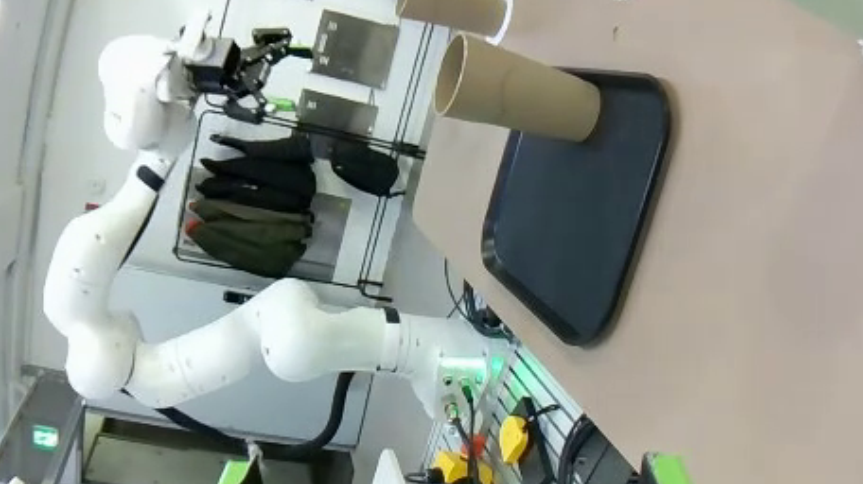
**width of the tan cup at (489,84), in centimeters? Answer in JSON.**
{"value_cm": 7.2}

